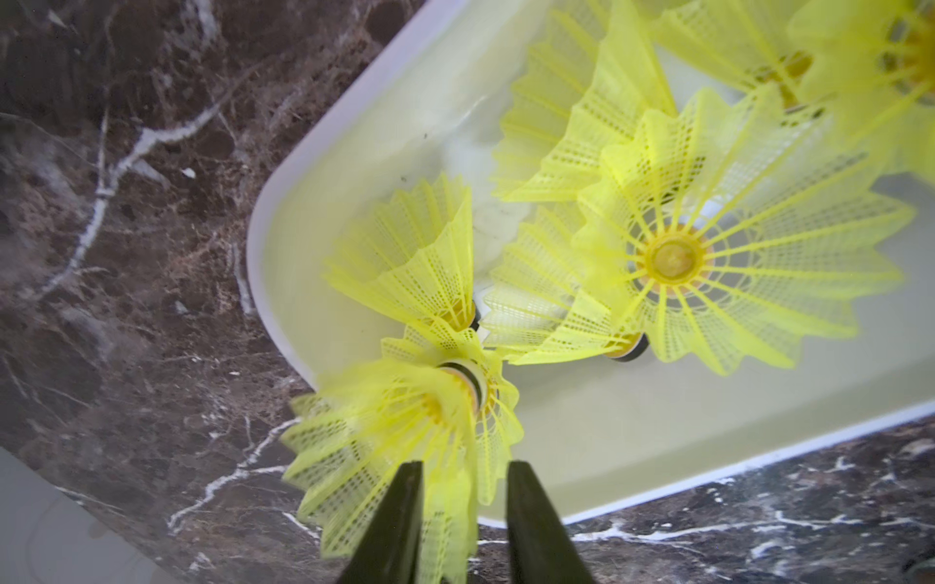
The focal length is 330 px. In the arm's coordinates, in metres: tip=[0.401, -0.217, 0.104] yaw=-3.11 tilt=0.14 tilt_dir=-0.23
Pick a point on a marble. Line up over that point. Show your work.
Marble: at (160, 100)
Spot straight below the gripper: (486, 316)
Gap right in the image ≈ -0.153 m
Gap up in the image ≈ 0.099 m
Image right, in the arm's axes = (cos(yaw), sin(yaw)) = (cos(-3.11), sin(-3.11)) = (-1.000, -0.032)
Image up, in the arm's axes = (-sin(yaw), cos(yaw)) = (0.032, -1.000)
Move = gap right × image right + gap up × image up = -0.153 × (-1.000, -0.032) + 0.099 × (0.032, -1.000) = (0.156, -0.094) m
Target = tip + move = (0.401, -0.217) + (0.156, -0.094) = (0.557, -0.311) m
Distance to move = √(0.156² + (-0.094)²) = 0.182 m
Lined up to begin with (within 0.02 m)? 0.182 ≥ 0.02, so no
